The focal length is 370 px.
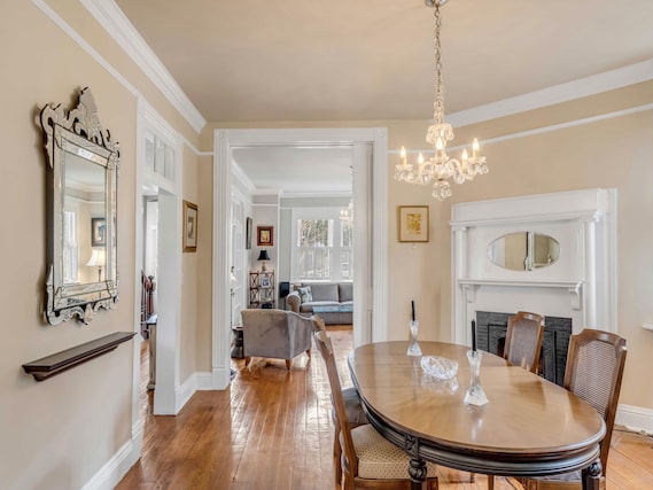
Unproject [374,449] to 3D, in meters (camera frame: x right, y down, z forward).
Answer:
(0.22, 0.93, 1.71)

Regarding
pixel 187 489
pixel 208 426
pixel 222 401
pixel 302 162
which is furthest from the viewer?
pixel 302 162

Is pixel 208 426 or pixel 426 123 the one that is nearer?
pixel 208 426

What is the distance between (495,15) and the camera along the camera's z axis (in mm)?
2294

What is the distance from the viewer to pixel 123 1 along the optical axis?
209cm

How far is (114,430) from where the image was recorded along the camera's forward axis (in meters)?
2.22

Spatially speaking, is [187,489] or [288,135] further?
[288,135]

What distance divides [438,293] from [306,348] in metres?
1.86

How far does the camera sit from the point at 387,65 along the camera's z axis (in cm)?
289

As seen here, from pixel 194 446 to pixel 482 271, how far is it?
2982mm

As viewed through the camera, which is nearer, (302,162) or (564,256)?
(564,256)

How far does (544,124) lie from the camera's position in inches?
137

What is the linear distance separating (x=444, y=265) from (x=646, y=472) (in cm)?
212

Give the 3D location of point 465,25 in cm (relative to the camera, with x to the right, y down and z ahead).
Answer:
(87, -138, 239)

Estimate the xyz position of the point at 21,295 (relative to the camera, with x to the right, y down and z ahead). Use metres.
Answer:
(-1.25, 0.21, 1.48)

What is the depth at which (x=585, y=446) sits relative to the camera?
51.7 inches

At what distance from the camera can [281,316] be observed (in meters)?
4.44

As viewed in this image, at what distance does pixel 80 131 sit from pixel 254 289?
249 inches

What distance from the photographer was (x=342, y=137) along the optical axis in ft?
13.1

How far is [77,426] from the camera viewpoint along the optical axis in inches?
72.8

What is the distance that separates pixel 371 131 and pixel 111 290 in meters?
2.94

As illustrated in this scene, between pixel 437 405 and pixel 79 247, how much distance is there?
6.06 ft

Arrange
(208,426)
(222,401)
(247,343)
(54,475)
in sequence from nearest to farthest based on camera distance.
(54,475)
(208,426)
(222,401)
(247,343)
